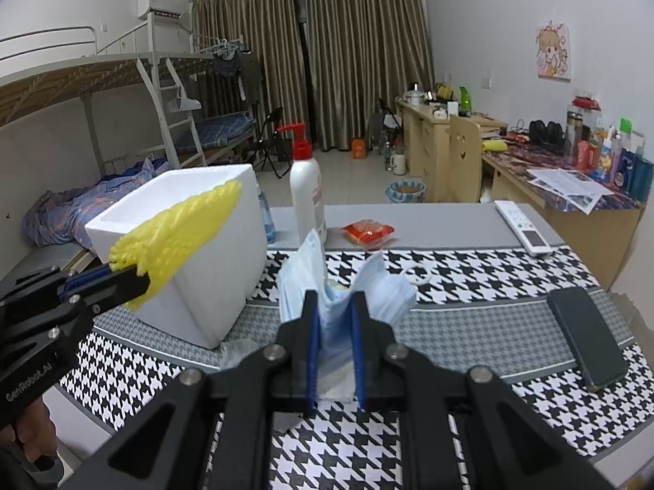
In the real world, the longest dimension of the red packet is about 9 centimetres.
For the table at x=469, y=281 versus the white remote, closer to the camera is the table.
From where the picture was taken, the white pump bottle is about 39 centimetres away.
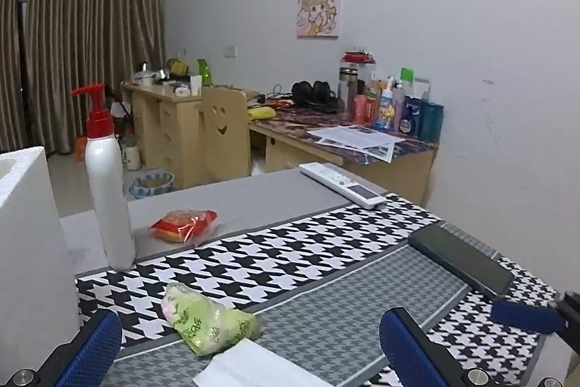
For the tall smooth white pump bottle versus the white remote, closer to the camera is the tall smooth white pump bottle.
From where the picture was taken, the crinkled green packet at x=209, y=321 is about 23 centimetres away.
